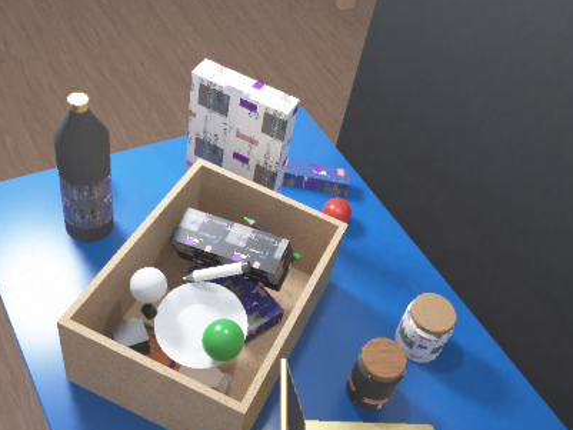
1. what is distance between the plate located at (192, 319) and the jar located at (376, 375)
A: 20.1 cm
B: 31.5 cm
B
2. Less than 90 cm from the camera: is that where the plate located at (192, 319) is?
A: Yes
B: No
B
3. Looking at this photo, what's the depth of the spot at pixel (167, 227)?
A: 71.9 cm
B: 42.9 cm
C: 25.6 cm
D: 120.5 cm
D
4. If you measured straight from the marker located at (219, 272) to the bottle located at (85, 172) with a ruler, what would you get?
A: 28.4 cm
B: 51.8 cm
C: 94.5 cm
A
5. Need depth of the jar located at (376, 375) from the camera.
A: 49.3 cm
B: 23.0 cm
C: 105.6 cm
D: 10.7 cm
C
